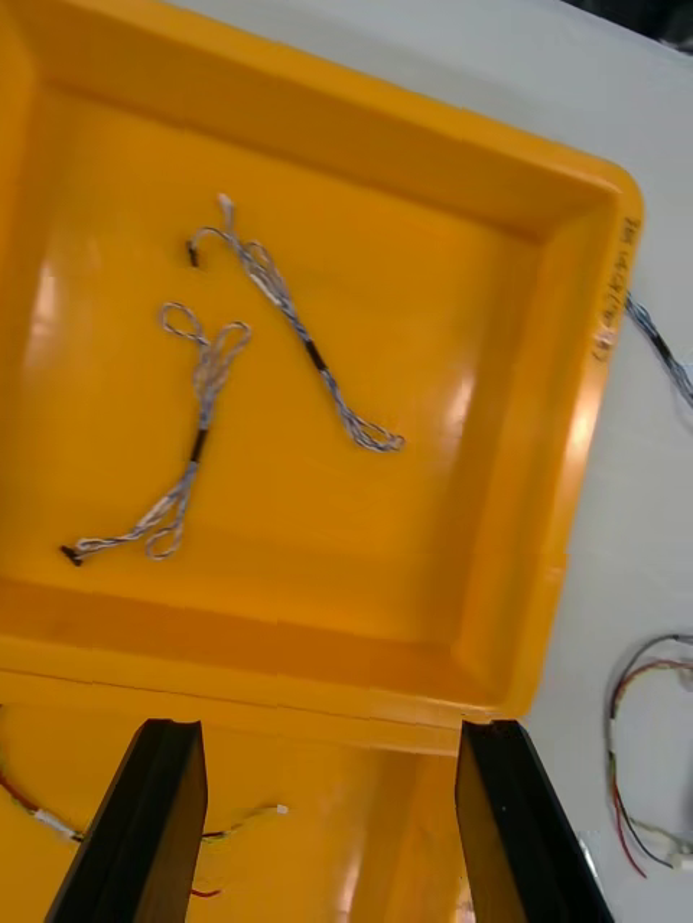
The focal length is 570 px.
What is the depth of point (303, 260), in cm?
33.1
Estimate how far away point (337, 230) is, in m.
0.334
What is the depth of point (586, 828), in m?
0.388
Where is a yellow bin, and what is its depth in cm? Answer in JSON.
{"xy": [477, 296], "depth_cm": 35.4}
